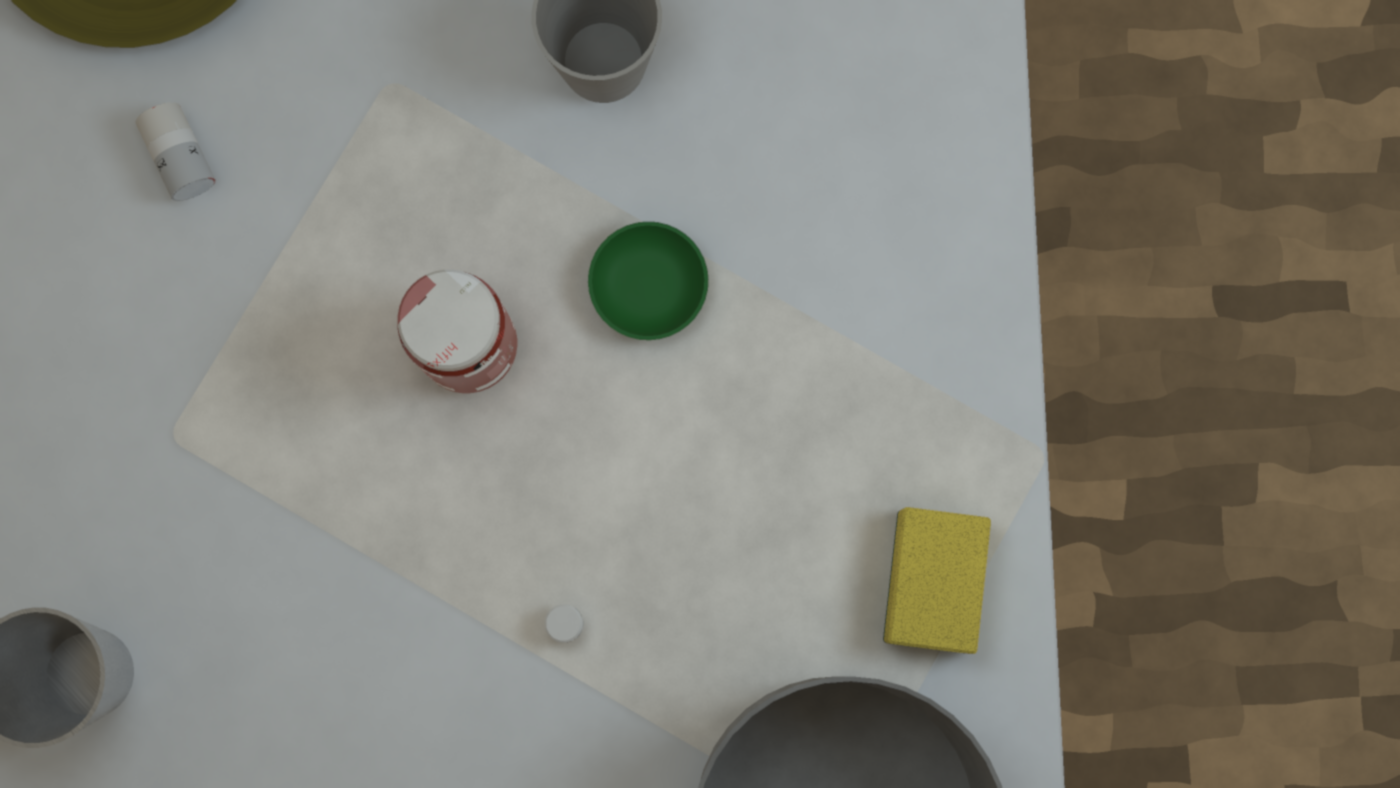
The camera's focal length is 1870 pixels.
Prompt: Checking: how far is the spot at pixel <313, 624> from my camera right now, in metres?
Response: 1.29

Prompt: What depth does the camera see the cup @ <57, 676> at, in metres?
Response: 1.28

Prompt: Of the spot at pixel <1277, 752> and the sponge @ <937, 580>, which sits deeper in the scene?
Response: spot at pixel <1277, 752>

Prompt: Give me the depth of the bowl @ <648, 280>. I need it in metres.
Response: 1.31

Prompt: Quick one: depth of the spot at pixel <604, 61>, in metres?
Response: 1.33

Prompt: Depth estimate for the spot at pixel <946, 559>, please. I need it in metres.
Response: 1.26

